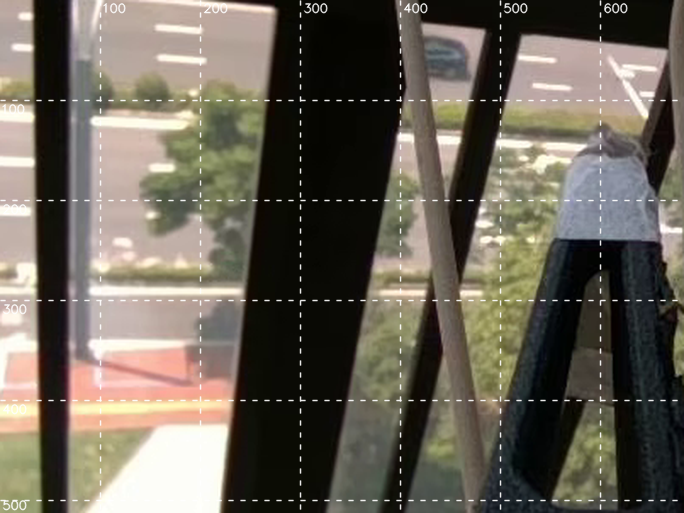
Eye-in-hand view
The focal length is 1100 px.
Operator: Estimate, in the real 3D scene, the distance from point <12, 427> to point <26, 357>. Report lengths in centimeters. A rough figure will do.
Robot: Approx. 7 cm
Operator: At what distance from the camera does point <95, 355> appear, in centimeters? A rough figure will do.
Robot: Approx. 89 cm
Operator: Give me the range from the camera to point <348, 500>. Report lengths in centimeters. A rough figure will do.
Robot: Approx. 99 cm
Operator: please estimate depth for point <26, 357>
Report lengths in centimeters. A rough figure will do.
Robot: Approx. 88 cm
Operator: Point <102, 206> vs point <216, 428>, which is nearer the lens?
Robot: Point <102, 206>
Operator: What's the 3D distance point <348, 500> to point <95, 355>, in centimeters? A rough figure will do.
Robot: Approx. 25 cm
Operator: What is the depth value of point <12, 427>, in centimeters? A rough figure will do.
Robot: Approx. 92 cm
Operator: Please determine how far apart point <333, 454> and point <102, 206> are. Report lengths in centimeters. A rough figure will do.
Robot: Approx. 29 cm
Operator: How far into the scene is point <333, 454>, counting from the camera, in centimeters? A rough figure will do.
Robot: Approx. 95 cm
